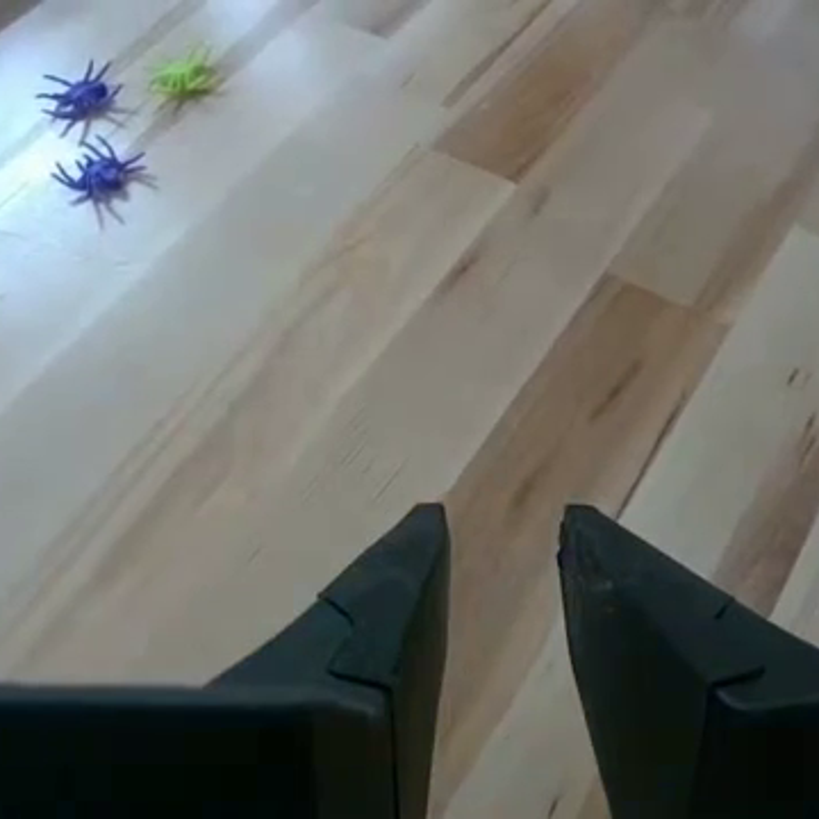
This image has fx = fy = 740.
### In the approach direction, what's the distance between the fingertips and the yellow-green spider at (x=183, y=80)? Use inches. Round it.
Something like 9 inches.

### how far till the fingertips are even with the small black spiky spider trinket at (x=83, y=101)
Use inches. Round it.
About 9 inches.

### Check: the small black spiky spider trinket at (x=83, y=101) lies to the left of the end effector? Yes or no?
yes

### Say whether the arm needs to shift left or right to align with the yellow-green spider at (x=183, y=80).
Left, that's it.

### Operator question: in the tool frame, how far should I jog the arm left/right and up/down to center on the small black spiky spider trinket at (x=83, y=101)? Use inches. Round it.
You'd move 6 inches to the left and 3 inches up.

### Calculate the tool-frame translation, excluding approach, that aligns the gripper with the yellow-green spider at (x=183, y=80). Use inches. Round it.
To line the gripper up with the yellow-green spider at (x=183, y=80) in its own frame, it should move 5 inches to the left and 3 inches up.

